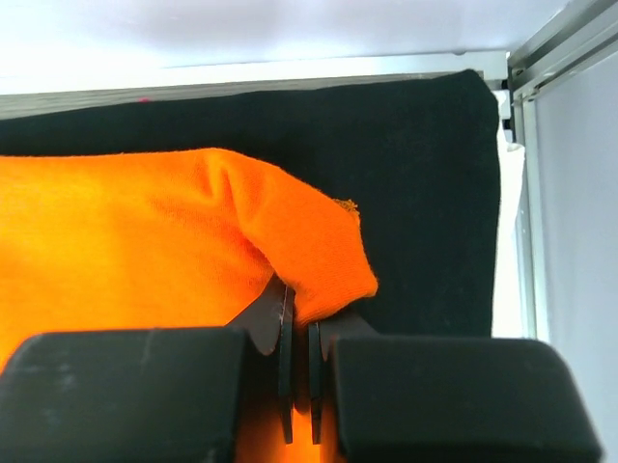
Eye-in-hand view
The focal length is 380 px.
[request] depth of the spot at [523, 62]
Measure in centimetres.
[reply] 26.2 centimeters
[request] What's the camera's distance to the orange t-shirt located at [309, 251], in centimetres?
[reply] 10.4 centimeters
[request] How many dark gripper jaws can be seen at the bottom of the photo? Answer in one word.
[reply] Two
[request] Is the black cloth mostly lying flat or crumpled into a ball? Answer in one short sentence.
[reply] The black cloth is mostly lying flat.
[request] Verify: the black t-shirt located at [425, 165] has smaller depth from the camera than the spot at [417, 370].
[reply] no
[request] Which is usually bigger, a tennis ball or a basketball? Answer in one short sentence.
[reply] A basketball is usually bigger than a tennis ball.
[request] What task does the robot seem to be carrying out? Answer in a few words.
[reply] Picking up an orange cloth
